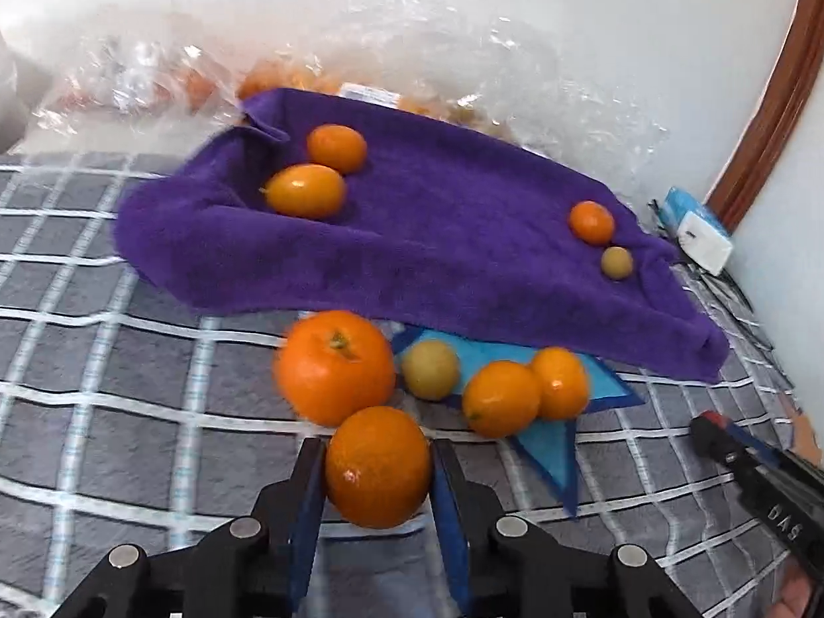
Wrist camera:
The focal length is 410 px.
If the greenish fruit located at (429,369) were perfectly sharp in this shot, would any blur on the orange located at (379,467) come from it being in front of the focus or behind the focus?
In front of the focus.
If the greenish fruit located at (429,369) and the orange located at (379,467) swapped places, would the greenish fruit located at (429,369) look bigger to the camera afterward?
Yes.
